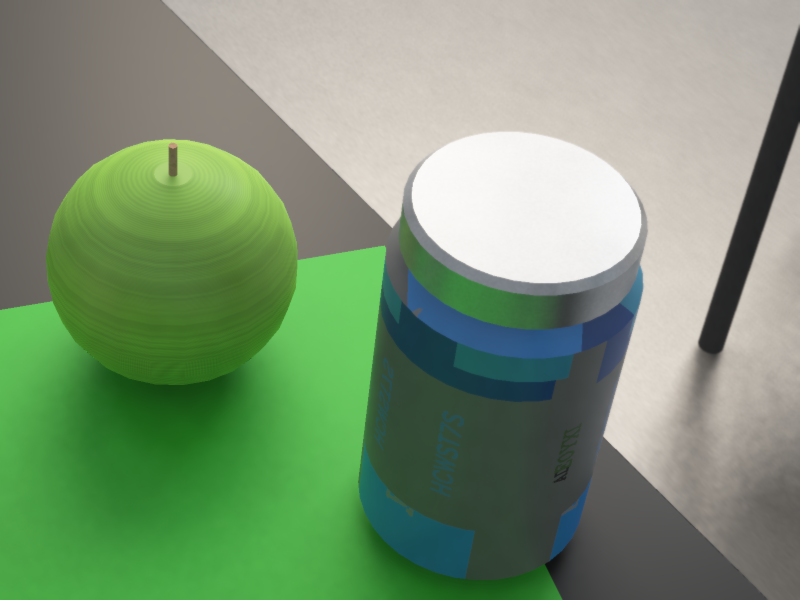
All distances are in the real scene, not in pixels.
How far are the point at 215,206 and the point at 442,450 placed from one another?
99mm

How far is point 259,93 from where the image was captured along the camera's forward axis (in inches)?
76.95

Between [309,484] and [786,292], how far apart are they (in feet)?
4.60

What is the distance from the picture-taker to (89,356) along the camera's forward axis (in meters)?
0.49

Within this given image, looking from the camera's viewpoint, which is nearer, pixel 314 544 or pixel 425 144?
pixel 314 544

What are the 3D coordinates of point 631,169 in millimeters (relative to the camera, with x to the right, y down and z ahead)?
(279, -157, 1916)

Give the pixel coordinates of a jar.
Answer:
[498,351]

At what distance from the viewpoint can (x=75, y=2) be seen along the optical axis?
62.2cm

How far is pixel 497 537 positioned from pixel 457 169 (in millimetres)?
100

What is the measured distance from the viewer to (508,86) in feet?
6.61

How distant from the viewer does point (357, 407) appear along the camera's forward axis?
482 millimetres

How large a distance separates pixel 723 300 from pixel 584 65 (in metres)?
0.52

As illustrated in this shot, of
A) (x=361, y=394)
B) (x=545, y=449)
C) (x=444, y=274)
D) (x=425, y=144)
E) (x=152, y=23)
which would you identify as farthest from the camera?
(x=425, y=144)

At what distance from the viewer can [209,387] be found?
48.2cm

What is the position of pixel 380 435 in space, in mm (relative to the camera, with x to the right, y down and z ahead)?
(-5, 36, 419)

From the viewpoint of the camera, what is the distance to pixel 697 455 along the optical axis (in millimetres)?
1593

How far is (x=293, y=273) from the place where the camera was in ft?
1.52

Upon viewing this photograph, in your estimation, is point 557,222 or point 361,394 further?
point 361,394
